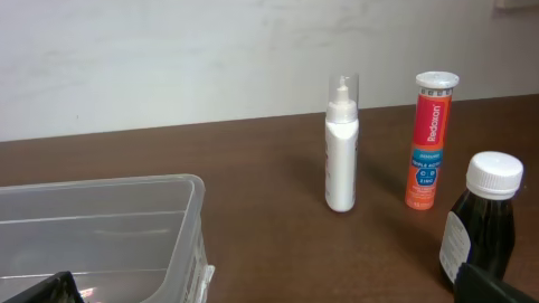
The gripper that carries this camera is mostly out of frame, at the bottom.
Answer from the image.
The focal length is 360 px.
left or right from the jaws to the bottle at (480, 234) = right
